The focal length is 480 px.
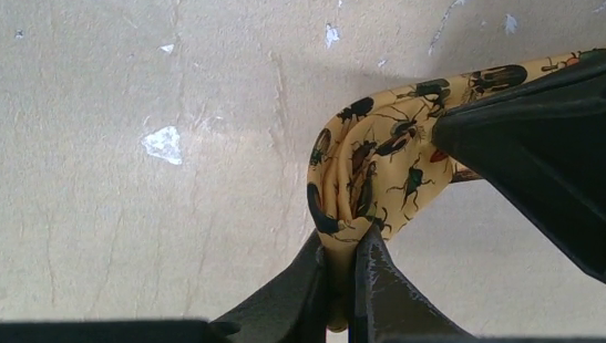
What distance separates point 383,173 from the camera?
0.501 ft

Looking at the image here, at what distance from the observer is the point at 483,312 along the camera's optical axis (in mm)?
241

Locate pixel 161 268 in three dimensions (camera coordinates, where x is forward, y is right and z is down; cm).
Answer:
(24.1, -6.6, 4.6)

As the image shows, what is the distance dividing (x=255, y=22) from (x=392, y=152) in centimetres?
7.6

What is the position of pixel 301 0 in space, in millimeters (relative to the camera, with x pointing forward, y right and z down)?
(181, 0, -65)

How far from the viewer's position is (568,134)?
0.422ft

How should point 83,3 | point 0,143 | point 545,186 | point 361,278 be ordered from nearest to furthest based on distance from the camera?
point 361,278 < point 545,186 < point 83,3 < point 0,143

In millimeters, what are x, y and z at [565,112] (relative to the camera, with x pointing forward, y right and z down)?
(121, 72, -16)

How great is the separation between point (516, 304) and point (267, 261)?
13.1 centimetres

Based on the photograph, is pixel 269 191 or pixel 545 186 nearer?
pixel 545 186

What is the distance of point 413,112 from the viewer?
17.4 cm

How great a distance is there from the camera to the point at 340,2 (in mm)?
180

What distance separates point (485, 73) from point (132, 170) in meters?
0.156

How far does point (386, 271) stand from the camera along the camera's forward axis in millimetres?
104

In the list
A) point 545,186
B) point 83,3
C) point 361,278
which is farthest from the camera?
point 83,3

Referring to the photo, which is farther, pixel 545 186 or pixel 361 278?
pixel 545 186

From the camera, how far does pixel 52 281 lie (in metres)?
0.249

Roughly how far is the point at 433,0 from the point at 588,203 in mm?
94

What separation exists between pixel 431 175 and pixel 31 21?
0.530ft

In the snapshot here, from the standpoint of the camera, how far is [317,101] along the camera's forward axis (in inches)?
7.78

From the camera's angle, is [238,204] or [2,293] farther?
[2,293]

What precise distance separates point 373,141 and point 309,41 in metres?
0.053

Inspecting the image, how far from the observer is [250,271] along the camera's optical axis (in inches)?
9.41
